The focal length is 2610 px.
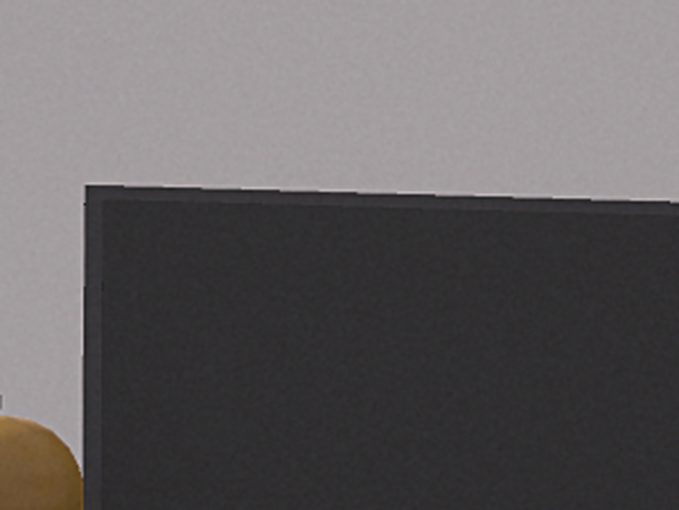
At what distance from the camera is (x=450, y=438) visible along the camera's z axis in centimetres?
129.8

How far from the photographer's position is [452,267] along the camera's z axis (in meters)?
1.341

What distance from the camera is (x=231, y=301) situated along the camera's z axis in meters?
1.316

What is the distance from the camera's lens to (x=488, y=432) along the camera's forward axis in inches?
51.28

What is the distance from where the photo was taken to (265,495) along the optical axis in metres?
1.272

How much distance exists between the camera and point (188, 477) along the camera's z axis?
4.170 ft

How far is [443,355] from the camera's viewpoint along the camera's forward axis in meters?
1.318

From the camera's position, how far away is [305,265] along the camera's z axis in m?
1.331
